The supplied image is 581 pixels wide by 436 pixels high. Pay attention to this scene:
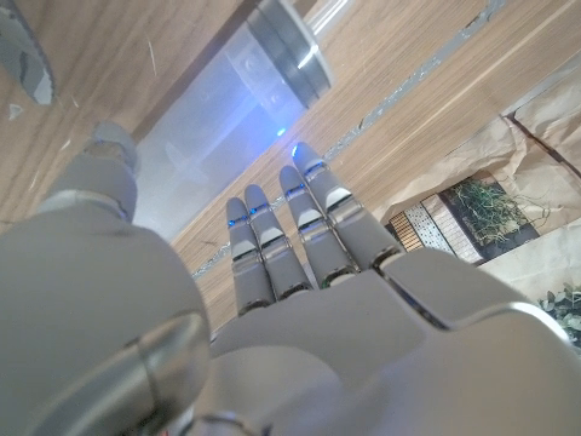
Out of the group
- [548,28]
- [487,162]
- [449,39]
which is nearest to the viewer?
[449,39]

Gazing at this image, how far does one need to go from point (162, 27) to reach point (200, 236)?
18.5cm

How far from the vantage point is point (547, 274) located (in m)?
0.37

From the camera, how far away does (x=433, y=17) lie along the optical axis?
7.97 inches

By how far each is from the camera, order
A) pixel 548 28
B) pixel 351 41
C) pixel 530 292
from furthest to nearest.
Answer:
pixel 530 292 > pixel 548 28 > pixel 351 41

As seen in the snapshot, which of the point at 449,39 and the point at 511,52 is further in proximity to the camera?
the point at 511,52

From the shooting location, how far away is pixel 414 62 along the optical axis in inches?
9.09

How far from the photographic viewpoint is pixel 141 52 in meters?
0.13

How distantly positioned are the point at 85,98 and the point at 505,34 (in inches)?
13.84

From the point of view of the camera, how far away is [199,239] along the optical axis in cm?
28.2

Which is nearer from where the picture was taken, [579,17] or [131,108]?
[131,108]

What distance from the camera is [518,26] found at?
0.871 feet

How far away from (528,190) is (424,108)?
23.2 centimetres

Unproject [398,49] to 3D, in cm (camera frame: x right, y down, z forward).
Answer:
(8.3, -11.8, 20.9)

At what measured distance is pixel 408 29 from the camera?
19.8 centimetres

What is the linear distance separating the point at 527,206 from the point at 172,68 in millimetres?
479

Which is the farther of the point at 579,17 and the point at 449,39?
the point at 579,17

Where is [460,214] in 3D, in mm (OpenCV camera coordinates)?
(272, -4, 433)

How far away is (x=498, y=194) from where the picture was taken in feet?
1.35

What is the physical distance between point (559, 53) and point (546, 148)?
4.46 inches

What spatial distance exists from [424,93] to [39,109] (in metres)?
0.30

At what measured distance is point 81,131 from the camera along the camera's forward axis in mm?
143

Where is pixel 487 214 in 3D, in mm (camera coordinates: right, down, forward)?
(302, -4, 416)
